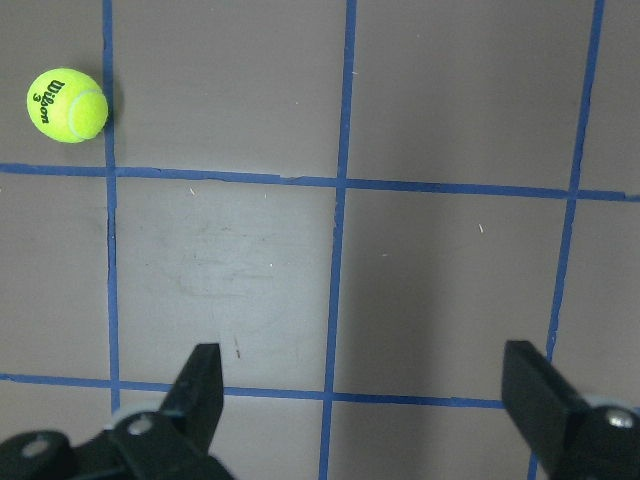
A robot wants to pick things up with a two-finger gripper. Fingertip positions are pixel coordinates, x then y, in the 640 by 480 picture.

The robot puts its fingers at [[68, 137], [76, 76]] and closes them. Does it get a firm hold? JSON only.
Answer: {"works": false, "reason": "slips"}

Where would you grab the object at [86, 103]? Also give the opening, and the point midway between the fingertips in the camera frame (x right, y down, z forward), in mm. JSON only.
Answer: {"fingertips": [[67, 153], [77, 59]], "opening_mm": 87, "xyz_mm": [-241, -123, 438]}

